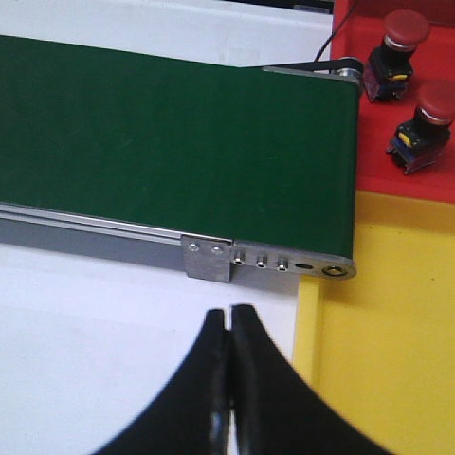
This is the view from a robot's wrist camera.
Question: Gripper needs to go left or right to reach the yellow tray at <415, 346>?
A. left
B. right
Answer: B. right

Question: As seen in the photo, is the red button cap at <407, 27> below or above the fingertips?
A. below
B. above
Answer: B. above

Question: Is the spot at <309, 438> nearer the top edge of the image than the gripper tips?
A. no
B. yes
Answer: A. no

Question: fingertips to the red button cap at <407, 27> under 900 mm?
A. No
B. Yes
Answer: B. Yes

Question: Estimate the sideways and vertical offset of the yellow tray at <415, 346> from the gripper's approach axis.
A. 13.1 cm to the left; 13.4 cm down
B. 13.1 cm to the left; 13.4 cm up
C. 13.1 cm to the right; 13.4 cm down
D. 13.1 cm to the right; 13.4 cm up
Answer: C. 13.1 cm to the right; 13.4 cm down

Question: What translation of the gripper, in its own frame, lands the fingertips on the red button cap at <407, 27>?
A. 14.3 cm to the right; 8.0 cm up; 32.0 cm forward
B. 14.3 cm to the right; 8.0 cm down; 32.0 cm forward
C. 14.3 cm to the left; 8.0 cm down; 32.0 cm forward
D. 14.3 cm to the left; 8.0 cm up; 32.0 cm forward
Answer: A. 14.3 cm to the right; 8.0 cm up; 32.0 cm forward

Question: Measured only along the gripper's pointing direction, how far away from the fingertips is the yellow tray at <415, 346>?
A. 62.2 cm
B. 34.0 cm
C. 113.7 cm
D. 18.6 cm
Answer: D. 18.6 cm

